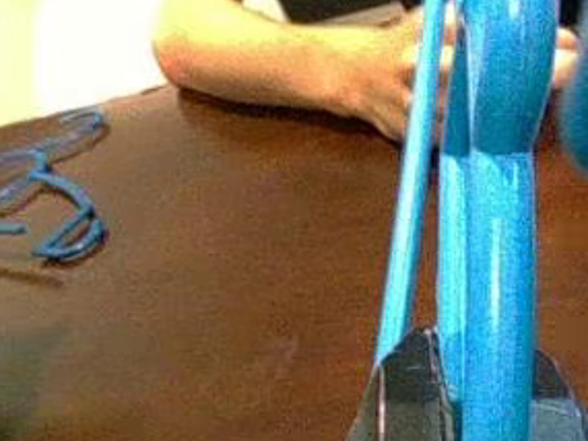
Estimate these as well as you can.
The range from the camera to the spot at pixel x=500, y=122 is 7.4 cm.
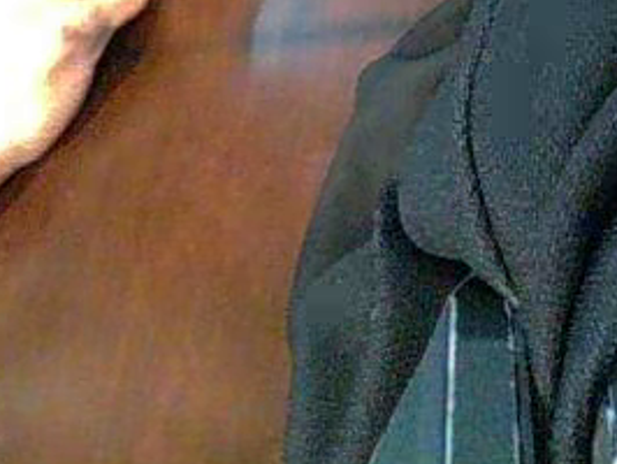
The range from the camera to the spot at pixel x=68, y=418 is 37.8 cm.
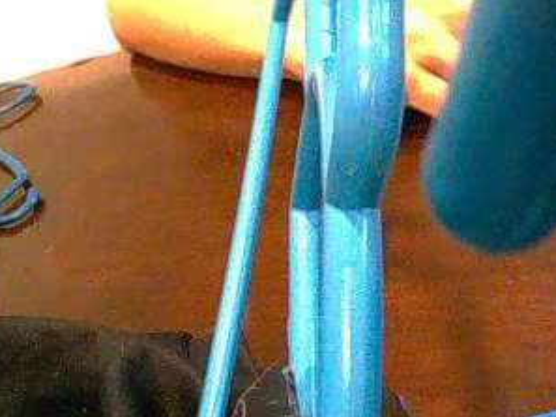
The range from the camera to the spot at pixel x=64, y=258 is 37.7 cm.
